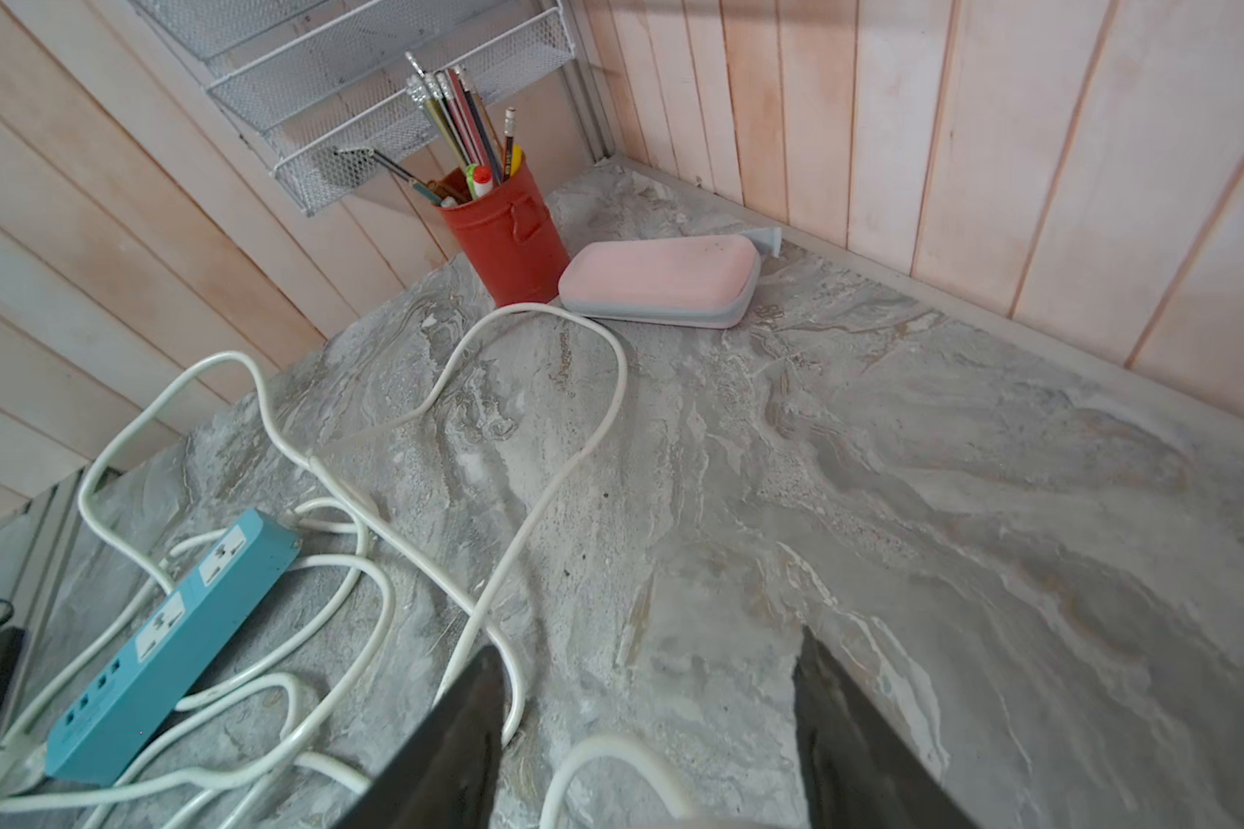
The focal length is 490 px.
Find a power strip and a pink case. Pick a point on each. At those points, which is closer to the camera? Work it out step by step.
Power strip: at (110, 723), depth ~ 30.0 cm
Pink case: at (685, 281), depth ~ 38.9 cm
Compare the depths: 30.0 < 38.9
Closer: power strip
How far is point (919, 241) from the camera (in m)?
0.38
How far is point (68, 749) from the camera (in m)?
0.29
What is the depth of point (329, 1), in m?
0.49
